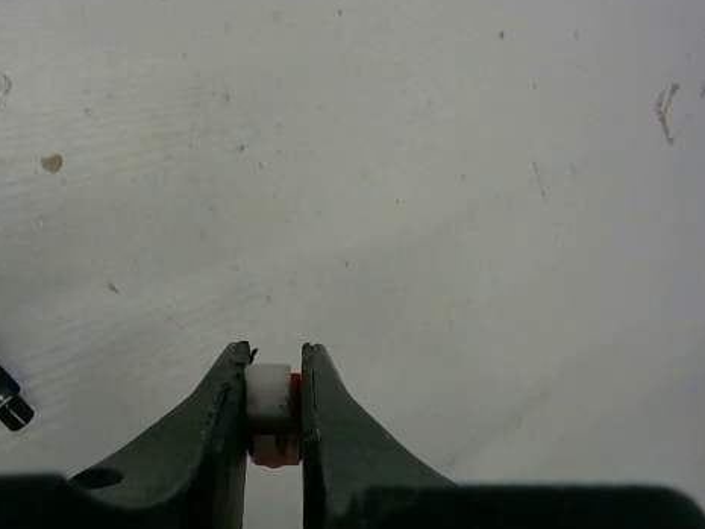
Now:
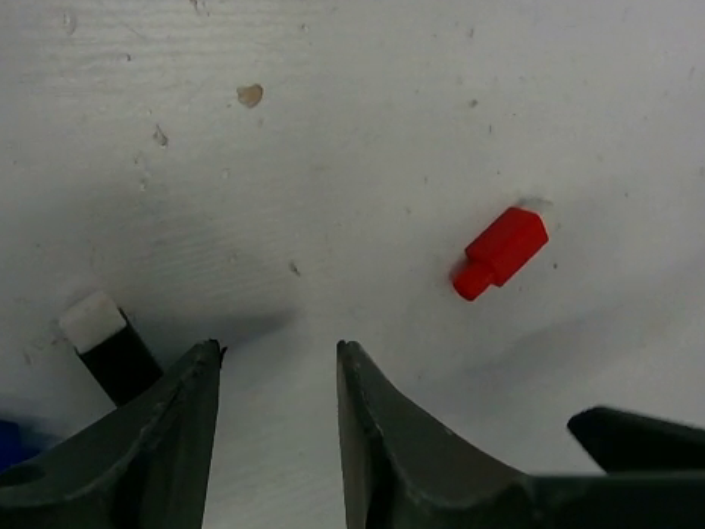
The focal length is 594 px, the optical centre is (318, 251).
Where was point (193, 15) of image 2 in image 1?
out of view
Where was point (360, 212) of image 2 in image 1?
[160, 239]
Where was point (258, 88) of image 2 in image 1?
[58, 158]
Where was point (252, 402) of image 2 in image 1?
[94, 396]
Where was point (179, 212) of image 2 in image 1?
[8, 254]
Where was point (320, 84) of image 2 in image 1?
[108, 149]
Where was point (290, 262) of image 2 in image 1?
[107, 283]
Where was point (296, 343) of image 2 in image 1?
[124, 345]
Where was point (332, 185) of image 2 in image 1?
[132, 221]
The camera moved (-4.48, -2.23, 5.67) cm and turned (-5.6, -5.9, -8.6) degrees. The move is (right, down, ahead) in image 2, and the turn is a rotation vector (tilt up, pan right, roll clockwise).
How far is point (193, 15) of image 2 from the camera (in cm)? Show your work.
Same point in image 1: out of view, so can't triangulate
Depth by eye: about 13.0 cm
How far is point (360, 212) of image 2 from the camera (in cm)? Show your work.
Same point in image 1: (160, 239)
Lens distortion: small
Without the rotation = (160, 239) rotated by (5.6, 5.9, 8.6) degrees = (231, 163)
Disparity in x = 231 - 360 = -129 px
Pixels from centre = 231 - 318 = -87 px
Depth = (focal length * move right - pixels from centre * move ahead) / disparity = (594 * (-4.48) - (-87) * 5.67) / (-129) = (-2661.12 - (-493.29)) / (-129) = -2167.83 / (-129) = 16.8 cm
